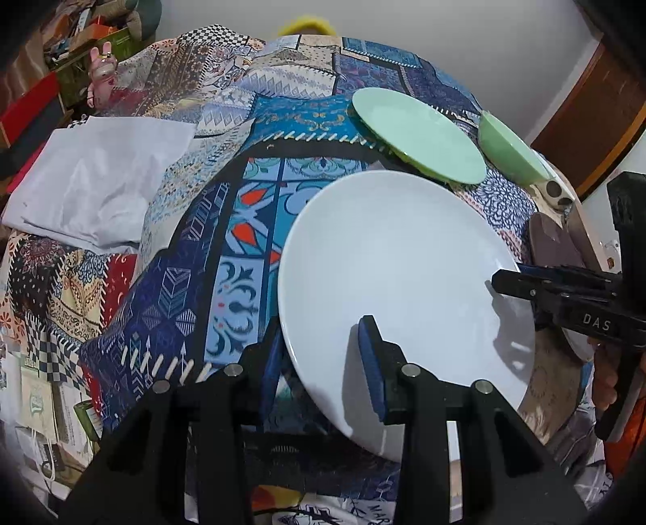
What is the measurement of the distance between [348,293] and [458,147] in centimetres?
27.7

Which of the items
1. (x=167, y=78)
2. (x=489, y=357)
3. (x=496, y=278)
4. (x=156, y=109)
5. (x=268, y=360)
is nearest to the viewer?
(x=268, y=360)

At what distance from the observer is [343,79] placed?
16.81 inches

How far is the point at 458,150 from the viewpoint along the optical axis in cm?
27.0

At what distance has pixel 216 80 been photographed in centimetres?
51.7

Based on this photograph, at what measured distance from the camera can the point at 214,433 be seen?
48 millimetres

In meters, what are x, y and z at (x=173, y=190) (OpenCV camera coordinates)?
(-0.160, -0.075, 0.222)

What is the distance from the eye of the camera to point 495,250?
17.1 centimetres

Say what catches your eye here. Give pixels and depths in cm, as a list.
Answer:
- patterned bench (226,259): 13.9 cm
- white plate (396,263): 15.2 cm

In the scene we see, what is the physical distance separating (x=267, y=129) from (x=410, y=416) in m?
0.280

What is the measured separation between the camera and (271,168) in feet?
0.609

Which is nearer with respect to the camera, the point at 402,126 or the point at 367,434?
the point at 367,434

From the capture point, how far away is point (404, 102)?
11.17 inches

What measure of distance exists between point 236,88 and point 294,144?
277mm

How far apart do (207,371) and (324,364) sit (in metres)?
0.059

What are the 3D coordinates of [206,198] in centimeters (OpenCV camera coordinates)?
(-8.6, -4.6, 16.3)

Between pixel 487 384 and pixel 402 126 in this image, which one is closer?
pixel 487 384

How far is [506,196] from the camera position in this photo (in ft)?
0.739
